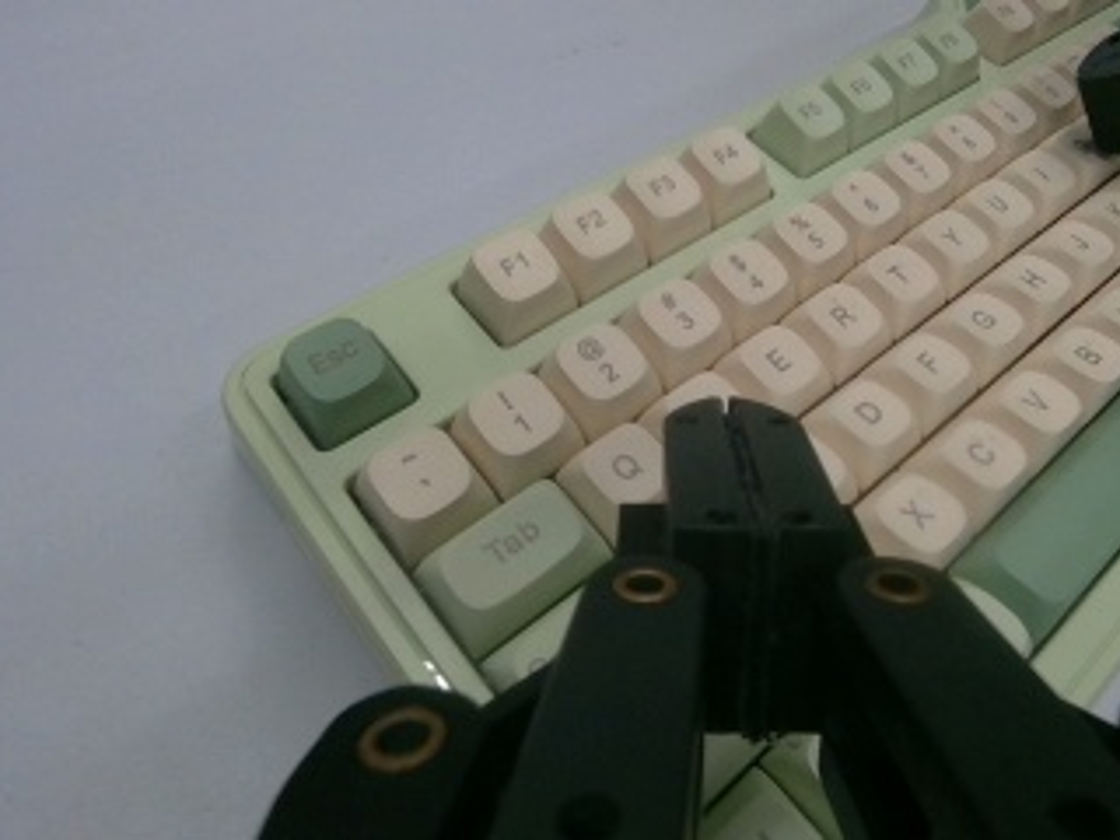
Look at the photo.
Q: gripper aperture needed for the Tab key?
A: I'd estimate 0.017 m.
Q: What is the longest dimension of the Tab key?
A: Looks like 0.026 m.
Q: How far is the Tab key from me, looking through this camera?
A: Its depth is about 0.119 m.
